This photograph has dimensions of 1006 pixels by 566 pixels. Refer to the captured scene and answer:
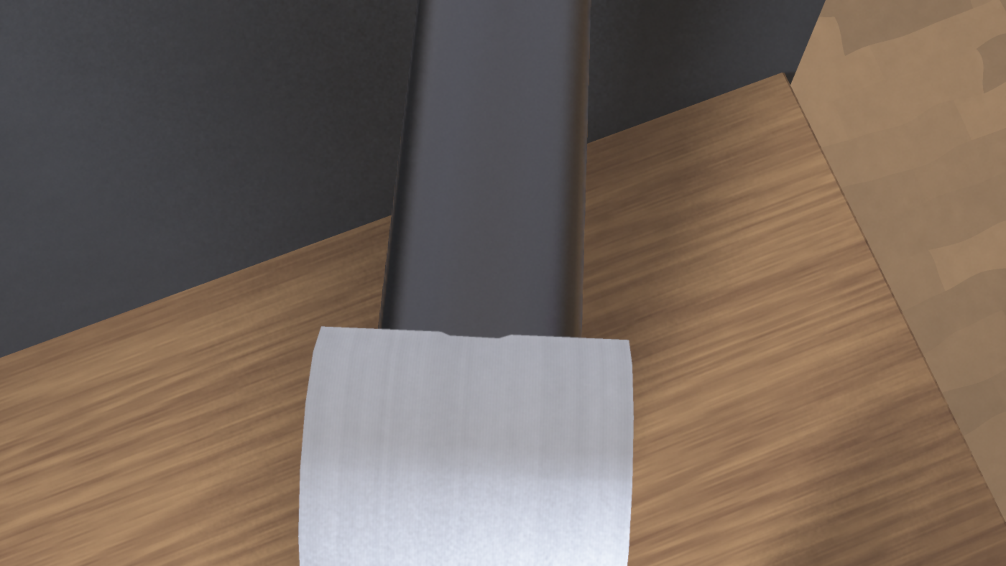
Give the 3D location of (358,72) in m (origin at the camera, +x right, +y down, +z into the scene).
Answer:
(-0.078, -0.113, 0.884)

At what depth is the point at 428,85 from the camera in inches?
16.01

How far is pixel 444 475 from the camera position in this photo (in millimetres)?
328

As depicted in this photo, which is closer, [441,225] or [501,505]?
[501,505]

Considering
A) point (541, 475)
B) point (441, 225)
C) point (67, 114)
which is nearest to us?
point (541, 475)

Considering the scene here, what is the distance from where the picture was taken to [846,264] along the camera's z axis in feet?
3.576

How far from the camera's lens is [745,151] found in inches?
43.87

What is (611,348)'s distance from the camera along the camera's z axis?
0.349 meters

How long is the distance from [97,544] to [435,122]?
27.72 inches

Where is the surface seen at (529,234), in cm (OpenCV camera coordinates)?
(0.6, -1.1, 37.3)

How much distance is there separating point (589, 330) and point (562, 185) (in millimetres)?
688

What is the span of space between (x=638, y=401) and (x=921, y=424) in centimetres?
18.2

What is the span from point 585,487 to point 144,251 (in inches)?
27.92

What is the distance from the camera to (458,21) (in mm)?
414

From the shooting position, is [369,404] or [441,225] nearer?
[369,404]

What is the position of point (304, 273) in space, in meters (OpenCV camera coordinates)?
(-0.131, -0.006, 1.084)

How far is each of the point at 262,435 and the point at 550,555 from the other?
0.738m

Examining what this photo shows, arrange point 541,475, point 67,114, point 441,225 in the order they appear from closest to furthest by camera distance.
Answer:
point 541,475 < point 441,225 < point 67,114

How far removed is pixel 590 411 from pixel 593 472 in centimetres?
1.3

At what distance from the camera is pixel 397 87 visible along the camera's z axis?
3.020ft

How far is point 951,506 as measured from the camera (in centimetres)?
104.1

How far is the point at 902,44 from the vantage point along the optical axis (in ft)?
6.840
